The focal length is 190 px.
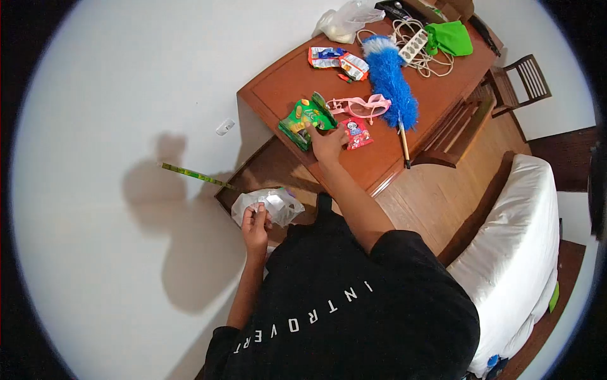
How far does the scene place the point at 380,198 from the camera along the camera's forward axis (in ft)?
4.368

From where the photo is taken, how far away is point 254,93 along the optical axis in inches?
23.15

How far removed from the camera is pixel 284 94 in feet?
1.924

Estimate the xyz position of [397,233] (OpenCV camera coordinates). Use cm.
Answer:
(17.6, 8.4, 34.8)

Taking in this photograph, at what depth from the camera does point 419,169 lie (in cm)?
133.5

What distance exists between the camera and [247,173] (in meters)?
1.305

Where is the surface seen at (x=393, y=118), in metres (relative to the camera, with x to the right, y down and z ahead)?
(0.280, -0.237, 0.554)

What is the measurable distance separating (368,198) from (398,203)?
3.691 ft

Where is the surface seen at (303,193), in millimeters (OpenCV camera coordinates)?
(-31, 16, 1348)

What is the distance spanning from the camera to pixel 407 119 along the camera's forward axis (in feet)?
1.766

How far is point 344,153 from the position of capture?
0.580 m

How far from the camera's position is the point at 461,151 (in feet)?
1.591

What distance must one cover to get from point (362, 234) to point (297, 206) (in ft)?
0.721

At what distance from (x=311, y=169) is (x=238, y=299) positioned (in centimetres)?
41.3

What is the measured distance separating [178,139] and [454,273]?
1.738m

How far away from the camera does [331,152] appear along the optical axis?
0.460m
